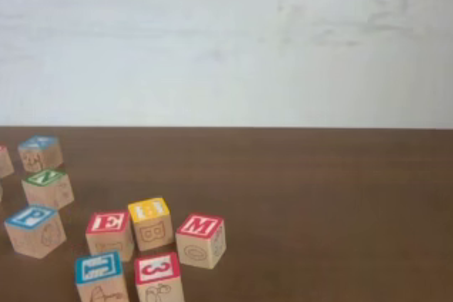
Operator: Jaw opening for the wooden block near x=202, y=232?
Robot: Something like 4 centimeters.
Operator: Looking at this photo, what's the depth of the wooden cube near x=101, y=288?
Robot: It's about 32 centimeters away.
